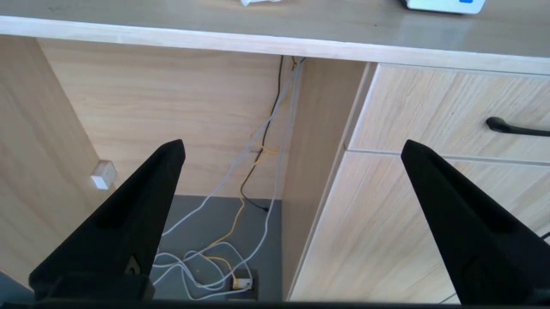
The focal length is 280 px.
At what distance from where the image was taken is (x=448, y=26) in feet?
1.075

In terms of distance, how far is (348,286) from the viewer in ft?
2.436

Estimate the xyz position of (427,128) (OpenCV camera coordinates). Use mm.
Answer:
(179, -41, 347)

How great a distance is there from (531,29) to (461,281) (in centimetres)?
39.5

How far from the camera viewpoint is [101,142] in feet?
3.456

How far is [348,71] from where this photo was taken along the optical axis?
1.170 ft

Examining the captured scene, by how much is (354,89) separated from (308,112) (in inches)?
13.23

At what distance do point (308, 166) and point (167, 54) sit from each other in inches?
20.66

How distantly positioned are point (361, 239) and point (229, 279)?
676 millimetres

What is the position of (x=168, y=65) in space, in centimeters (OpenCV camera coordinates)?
(-31.7, -27.8, 82.5)

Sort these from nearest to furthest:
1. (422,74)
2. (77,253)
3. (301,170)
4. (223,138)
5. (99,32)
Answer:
(77,253) → (99,32) → (422,74) → (301,170) → (223,138)

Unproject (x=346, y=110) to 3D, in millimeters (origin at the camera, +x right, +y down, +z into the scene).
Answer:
(84, -63, 353)

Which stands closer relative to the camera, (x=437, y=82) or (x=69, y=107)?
(x=437, y=82)

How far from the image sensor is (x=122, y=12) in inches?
11.46

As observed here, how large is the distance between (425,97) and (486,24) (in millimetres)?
131

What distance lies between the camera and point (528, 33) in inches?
13.08

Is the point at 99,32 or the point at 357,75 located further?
the point at 357,75

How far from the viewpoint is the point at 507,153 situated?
37.8 cm

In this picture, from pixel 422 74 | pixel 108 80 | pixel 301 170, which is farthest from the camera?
pixel 108 80

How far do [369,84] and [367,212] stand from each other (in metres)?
0.253

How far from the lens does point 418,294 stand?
2.532ft

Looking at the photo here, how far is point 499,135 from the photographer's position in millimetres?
355
